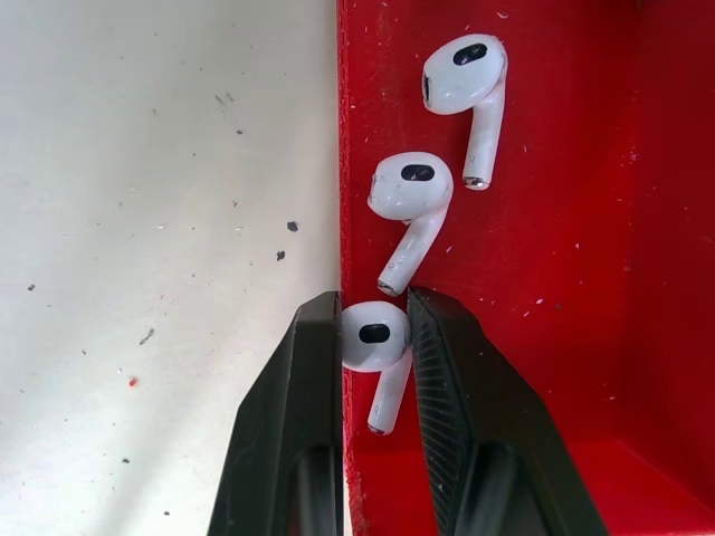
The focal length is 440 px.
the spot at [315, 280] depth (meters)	0.110
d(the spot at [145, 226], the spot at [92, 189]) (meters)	0.015
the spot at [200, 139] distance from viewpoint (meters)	0.106
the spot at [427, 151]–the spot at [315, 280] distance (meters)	0.042
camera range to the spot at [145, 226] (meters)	0.107
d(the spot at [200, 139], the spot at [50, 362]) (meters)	0.067
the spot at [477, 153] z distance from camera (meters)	0.099
